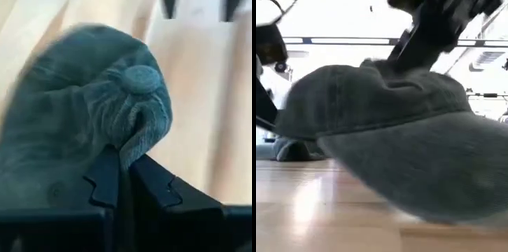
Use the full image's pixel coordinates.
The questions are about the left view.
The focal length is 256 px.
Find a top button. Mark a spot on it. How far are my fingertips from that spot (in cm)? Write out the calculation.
Where the fingertips would meet: pixel (124, 155), depth ~ 10.9 cm
Top button: pixel (141, 77), depth ~ 10.9 cm
Ahead = object depth - fingertip depth = 10.9 - 10.9 = 0.0 cm
Right of the fingertips ~ 0.7 cm
Down from the fingertips ~ -3.3 cm
Distance = sqrt(ahead**2 + right**2 + down**2) = sqrt(0.0**2 + 0.7**2 + (-3.3)**2) = 3.4 cm
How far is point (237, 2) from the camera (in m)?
0.192
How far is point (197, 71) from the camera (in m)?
0.252
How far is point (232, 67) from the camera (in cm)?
24.8
